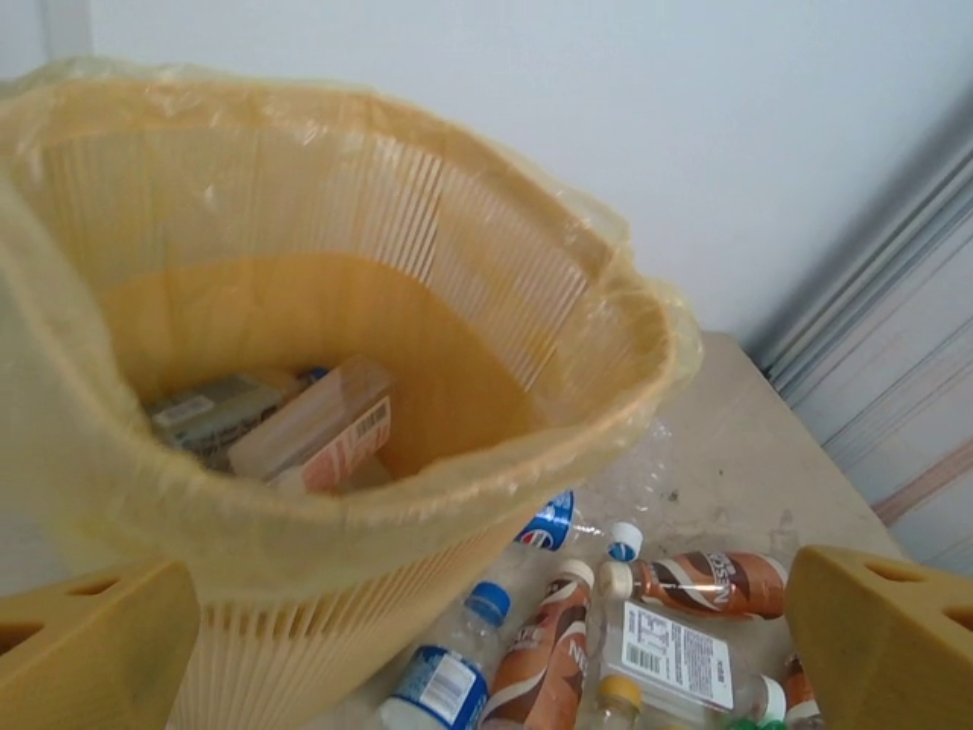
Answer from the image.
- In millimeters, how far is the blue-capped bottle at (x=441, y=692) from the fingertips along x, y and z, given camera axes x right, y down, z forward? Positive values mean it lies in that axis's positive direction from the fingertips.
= (-24, 168, 265)
